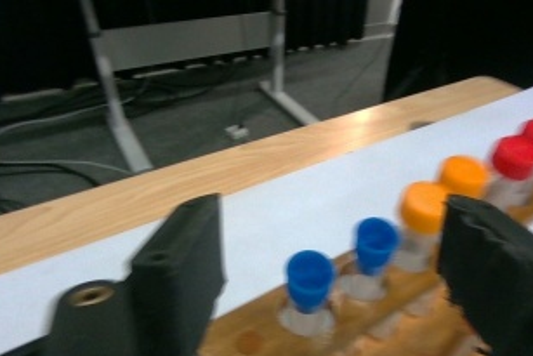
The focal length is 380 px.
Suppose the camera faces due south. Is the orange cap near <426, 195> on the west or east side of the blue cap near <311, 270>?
west
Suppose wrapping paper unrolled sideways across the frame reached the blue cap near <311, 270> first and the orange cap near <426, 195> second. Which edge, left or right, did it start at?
left
